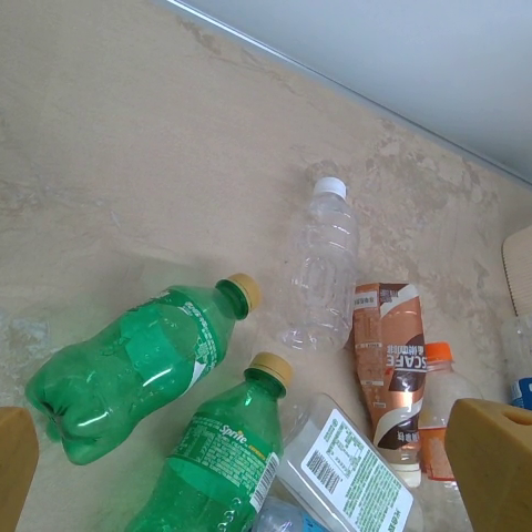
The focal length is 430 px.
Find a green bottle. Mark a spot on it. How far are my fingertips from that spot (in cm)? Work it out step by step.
Where the fingertips would meet: at (236, 420), depth: about 9.4 cm
Green bottle: at (102, 382), depth: about 22.5 cm
Ahead = object depth - fingertip depth = 22.5 - 9.4 = 13.1 cm
Right of the fingertips: about -6.9 cm
Down from the fingertips: about 2.8 cm
Total distance = sqrt(ahead^2 + right^2 + down^2) = sqrt(13.1^2 + (-6.9)^2 + 2.8^2) = 15.1 cm
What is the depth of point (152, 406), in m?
0.243
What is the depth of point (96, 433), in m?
0.222
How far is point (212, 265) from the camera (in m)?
0.354
